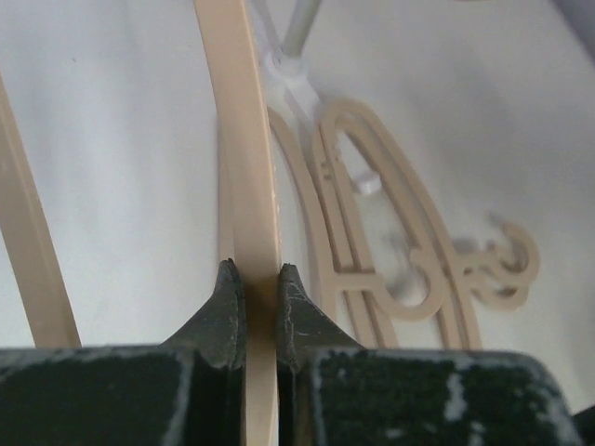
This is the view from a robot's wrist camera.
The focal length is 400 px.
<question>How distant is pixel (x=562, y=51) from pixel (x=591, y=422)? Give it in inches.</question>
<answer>22 inches.</answer>
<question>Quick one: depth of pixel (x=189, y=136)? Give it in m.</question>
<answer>0.44 meters.</answer>
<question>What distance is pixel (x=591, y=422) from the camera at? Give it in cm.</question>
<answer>44 centimeters.</answer>
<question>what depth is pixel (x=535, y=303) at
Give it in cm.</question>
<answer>48 centimeters.</answer>
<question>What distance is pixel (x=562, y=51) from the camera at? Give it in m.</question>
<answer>0.68 meters.</answer>
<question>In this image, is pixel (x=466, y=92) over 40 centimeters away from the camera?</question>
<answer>Yes.</answer>
